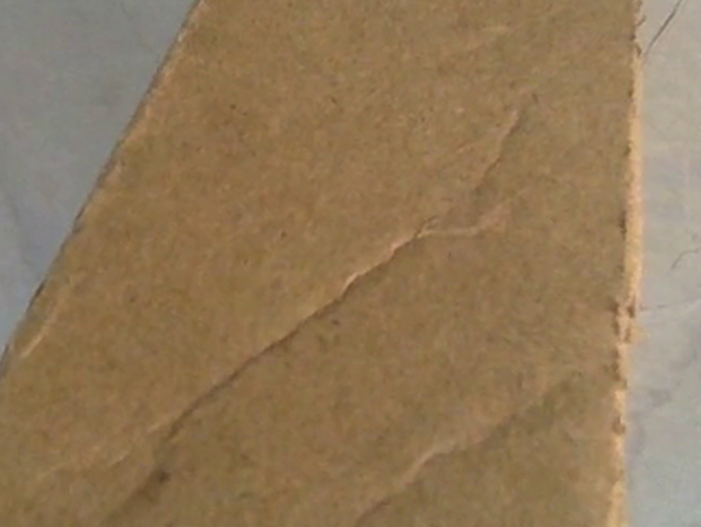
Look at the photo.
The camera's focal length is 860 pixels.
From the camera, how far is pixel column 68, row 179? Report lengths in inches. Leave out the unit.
8.7
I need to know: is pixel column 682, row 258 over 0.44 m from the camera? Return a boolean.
false
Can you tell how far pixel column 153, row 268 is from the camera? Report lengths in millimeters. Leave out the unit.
68
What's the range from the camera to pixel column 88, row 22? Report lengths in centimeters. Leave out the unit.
18.0
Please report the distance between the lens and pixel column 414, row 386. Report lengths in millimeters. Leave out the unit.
64
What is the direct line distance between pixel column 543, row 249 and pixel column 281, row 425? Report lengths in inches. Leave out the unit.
1.0
